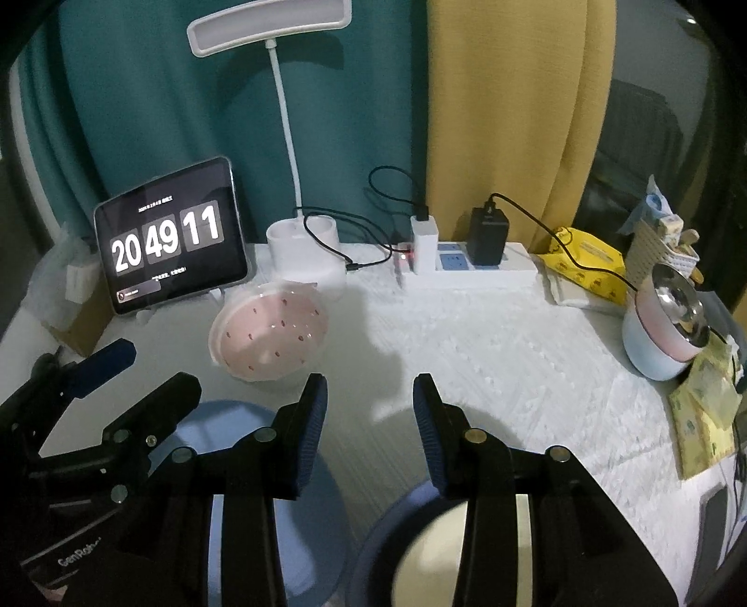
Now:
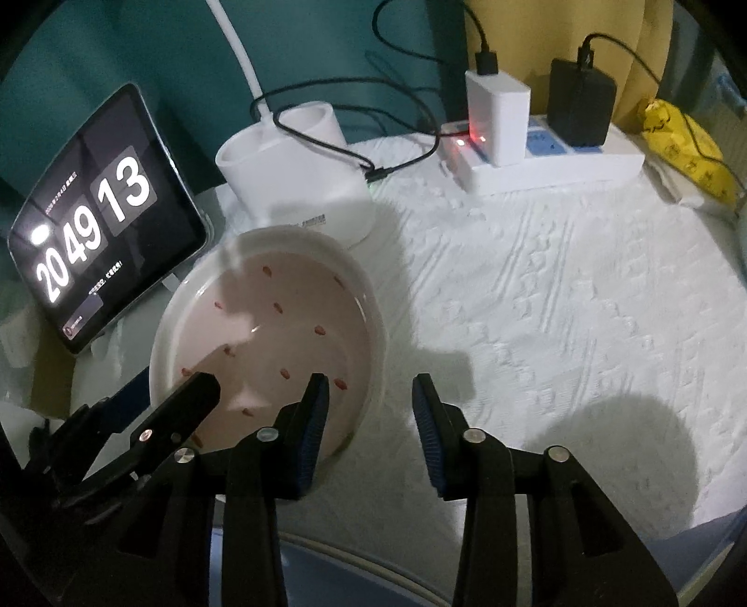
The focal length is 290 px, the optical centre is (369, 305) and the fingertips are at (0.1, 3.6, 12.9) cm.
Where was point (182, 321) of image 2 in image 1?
[228, 318]
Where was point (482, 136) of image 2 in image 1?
[412, 255]
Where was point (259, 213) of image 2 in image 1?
[282, 271]
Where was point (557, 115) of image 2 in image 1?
[470, 244]
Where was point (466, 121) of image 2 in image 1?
[413, 243]
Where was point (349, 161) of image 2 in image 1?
[338, 256]
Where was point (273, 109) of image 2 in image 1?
[305, 213]
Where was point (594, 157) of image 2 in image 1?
[489, 272]
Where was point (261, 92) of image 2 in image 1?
[300, 205]
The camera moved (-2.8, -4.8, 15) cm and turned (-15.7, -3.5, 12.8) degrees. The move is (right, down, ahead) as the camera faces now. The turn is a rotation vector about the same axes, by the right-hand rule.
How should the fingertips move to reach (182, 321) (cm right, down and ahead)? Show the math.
Same point in image 1: (228, 318)
Lens distortion: too large to triangulate
Depth ≈ 13.1 cm
Right of the camera ≈ -10.0 cm
Down from the camera ≈ 0.9 cm
From the fingertips = (right, down, depth) - fingertips = (-10.0, 0.9, 13.1) - (0.1, 3.6, 12.9) = (-10.1, -2.7, 0.2) cm
Between the fingers? no
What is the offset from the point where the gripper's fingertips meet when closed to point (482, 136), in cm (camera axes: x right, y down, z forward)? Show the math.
Same point in image 1: (412, 255)
Lens distortion: too large to triangulate
Depth ≈ 15.5 cm
Right of the camera ≈ 7.4 cm
Down from the camera ≈ -11.1 cm
From the fingertips = (right, down, depth) - fingertips = (7.4, -11.1, 15.5) - (0.1, 3.6, 12.9) = (7.3, -14.7, 2.6) cm
Between the fingers? no
